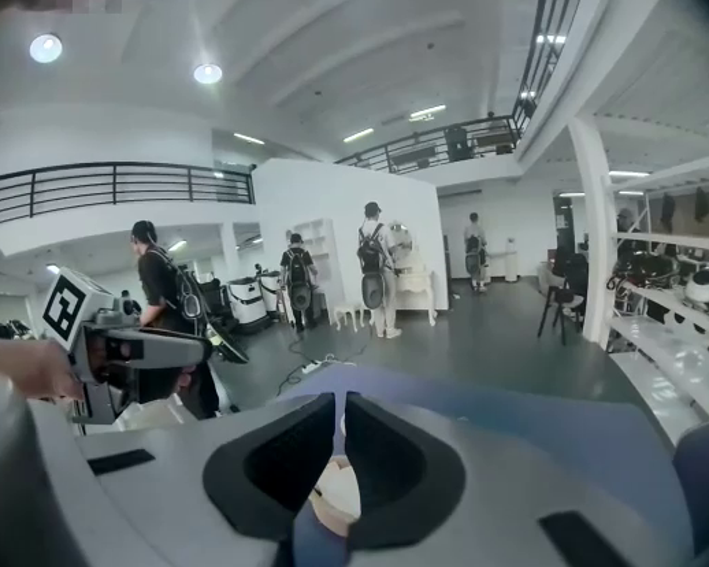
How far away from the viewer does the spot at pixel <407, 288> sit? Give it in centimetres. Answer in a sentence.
The estimated depth of the spot at pixel <407, 288> from the camera is 300.1 centimetres.
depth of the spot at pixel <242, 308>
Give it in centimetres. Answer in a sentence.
The spot at pixel <242, 308> has a depth from the camera of 351.7 centimetres.
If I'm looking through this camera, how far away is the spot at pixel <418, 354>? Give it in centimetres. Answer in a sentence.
In this image, the depth of the spot at pixel <418, 354> is roughly 227.3 centimetres.
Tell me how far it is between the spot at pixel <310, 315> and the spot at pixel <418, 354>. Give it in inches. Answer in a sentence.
The real-world distance between the spot at pixel <310, 315> and the spot at pixel <418, 354> is approximately 88.3 inches.
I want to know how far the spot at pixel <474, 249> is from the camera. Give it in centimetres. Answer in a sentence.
The range from the camera to the spot at pixel <474, 249> is 432.1 centimetres.
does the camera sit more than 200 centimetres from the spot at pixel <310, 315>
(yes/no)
yes
